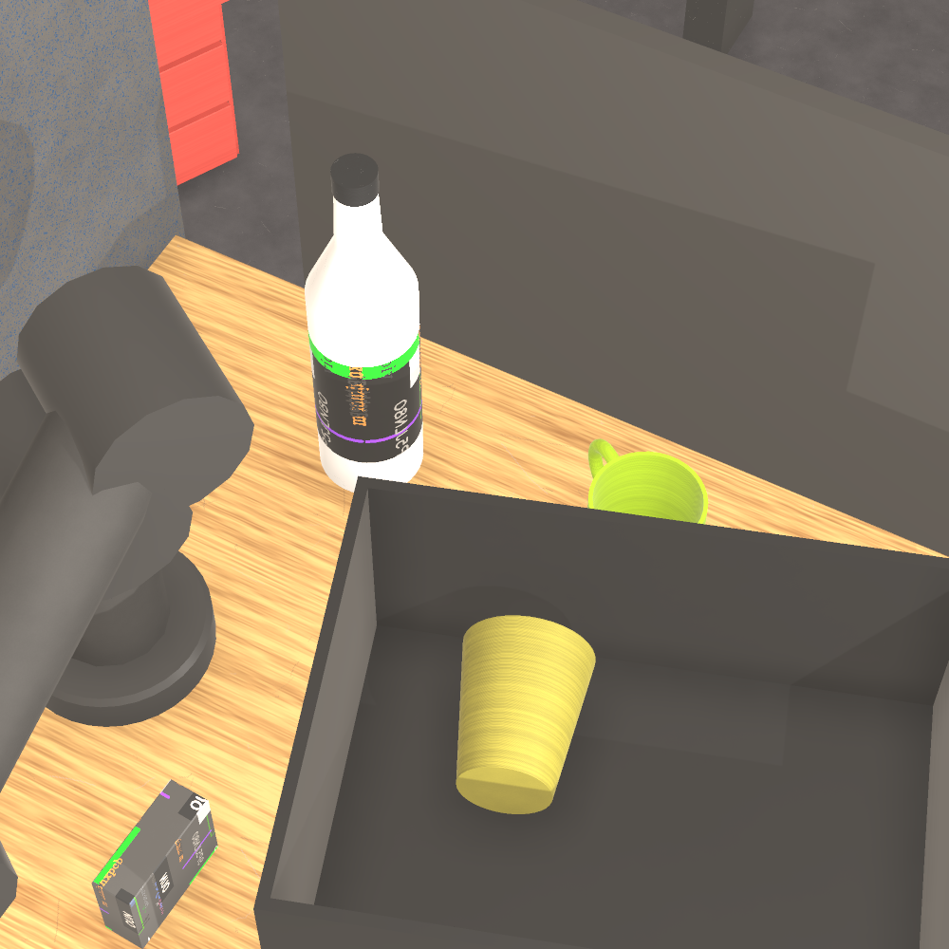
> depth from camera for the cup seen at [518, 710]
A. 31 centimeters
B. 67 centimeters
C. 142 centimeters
C.
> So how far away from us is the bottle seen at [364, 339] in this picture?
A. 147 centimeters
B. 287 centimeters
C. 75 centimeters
A.
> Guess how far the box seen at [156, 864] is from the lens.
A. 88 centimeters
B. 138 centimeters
B.
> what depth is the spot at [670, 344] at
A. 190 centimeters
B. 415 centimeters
A.
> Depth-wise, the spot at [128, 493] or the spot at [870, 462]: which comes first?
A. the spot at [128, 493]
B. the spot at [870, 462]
A.
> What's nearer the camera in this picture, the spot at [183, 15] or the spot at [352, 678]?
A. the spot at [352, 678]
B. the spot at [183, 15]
A.
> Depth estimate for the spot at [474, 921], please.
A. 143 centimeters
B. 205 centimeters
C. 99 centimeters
A.
